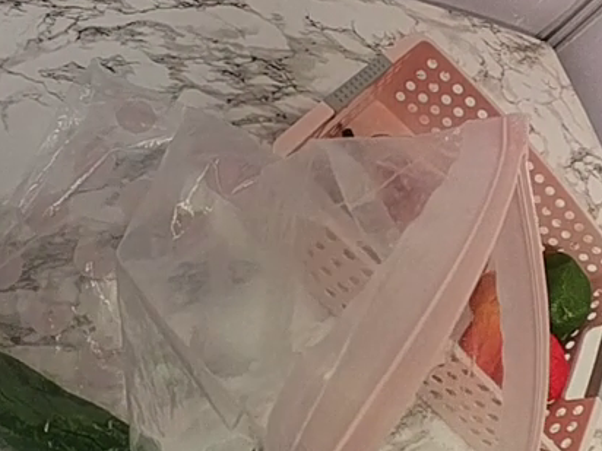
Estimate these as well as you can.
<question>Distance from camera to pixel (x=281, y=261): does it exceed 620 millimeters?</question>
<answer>no</answer>
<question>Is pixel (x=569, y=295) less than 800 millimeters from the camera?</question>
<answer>yes</answer>
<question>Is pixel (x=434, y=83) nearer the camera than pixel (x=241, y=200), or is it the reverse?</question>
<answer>The closer one is pixel (x=241, y=200).</answer>
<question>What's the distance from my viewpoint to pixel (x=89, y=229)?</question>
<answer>It's about 287 millimeters away.</answer>
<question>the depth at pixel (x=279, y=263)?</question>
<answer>About 316 millimeters from the camera.</answer>
